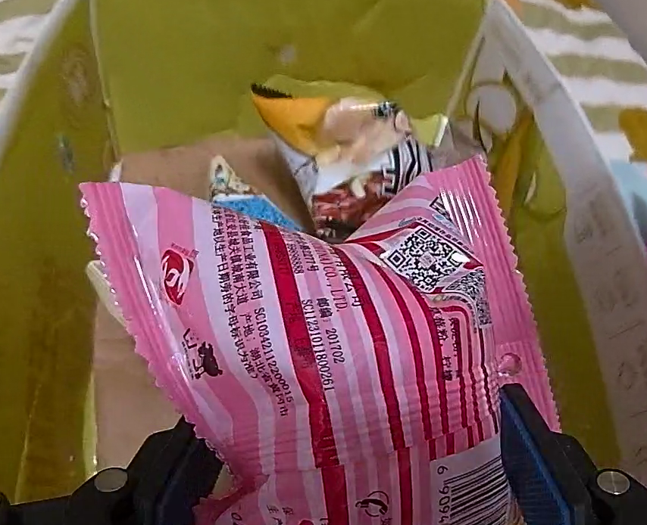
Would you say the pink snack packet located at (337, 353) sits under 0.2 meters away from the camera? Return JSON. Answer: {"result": true}
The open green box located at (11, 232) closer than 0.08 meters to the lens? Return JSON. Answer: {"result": false}
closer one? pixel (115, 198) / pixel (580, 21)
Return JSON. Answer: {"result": "pixel (115, 198)"}
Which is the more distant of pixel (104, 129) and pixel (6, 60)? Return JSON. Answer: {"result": "pixel (6, 60)"}
